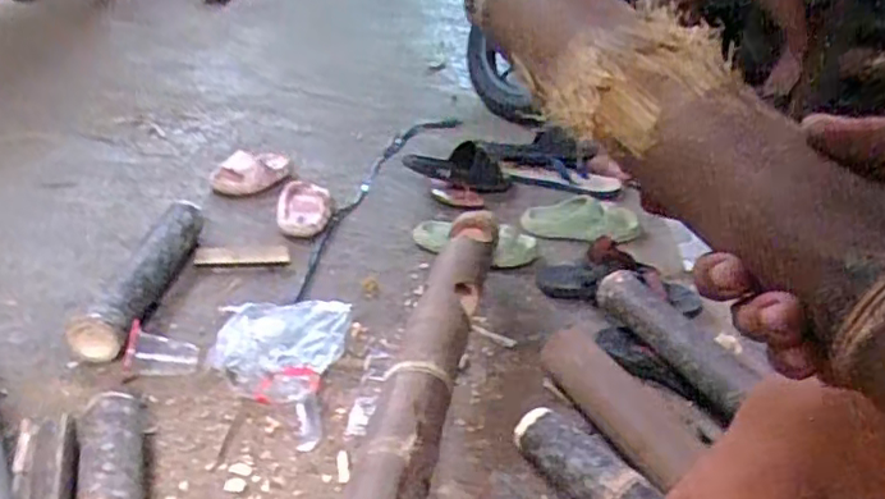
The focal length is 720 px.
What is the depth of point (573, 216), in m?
1.349
